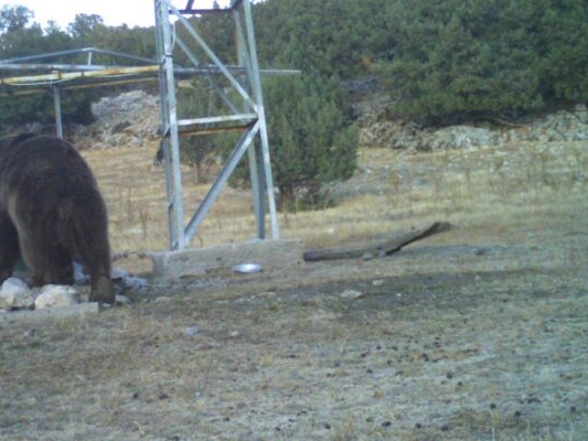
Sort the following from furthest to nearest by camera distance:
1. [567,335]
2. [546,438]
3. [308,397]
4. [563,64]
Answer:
[563,64], [567,335], [308,397], [546,438]

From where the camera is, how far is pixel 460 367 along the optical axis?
5.57 metres

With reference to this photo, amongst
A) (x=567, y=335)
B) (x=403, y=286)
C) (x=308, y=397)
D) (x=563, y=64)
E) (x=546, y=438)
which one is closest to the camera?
(x=546, y=438)

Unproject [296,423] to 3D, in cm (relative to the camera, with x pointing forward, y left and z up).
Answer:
(463, -1, -99)

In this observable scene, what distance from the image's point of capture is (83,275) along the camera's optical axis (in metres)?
10.7

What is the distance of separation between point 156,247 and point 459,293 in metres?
7.36

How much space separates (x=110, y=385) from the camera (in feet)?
18.3

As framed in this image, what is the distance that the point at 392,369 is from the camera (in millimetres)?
5621

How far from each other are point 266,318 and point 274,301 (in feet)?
2.80

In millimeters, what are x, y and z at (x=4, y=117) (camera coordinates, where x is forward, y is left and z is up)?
(37446, 11673, 4174)

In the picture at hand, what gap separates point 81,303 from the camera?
839 cm

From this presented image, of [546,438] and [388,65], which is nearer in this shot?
[546,438]

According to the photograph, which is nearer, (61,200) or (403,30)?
(61,200)

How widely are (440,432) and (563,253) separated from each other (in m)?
6.72

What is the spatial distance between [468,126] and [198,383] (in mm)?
29695

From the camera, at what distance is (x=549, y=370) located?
210 inches

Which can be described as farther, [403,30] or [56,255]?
[403,30]

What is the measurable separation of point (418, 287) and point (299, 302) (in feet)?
3.95

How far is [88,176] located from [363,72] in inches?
1171

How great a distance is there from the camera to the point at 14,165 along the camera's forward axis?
9.61 m

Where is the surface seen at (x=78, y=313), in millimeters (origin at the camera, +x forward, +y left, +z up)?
(8135, 1876, -815)

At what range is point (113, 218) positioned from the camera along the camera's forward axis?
1917cm

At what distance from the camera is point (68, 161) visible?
947cm
